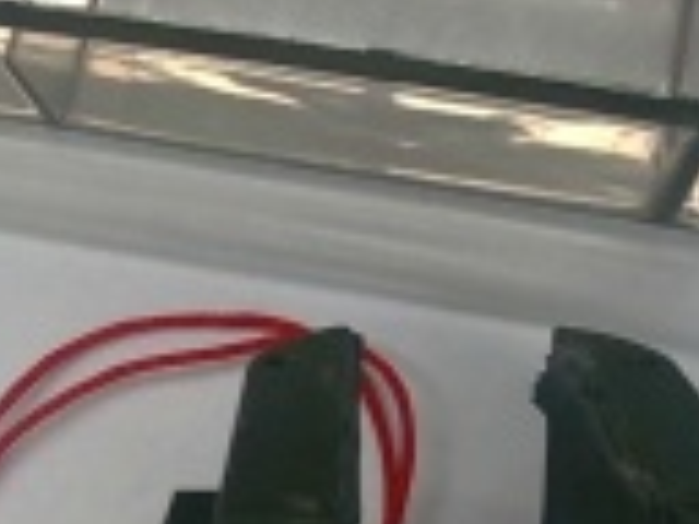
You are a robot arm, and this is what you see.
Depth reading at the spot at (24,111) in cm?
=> 14.1 cm.
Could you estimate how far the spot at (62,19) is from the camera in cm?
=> 11.6 cm.
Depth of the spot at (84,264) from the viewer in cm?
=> 14.0 cm.
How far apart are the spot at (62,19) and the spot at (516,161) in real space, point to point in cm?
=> 4.9 cm.
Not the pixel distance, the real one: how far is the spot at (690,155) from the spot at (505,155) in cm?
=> 2.1 cm.
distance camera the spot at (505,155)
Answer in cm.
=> 13.0 cm.
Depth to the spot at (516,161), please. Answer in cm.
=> 13.0 cm.
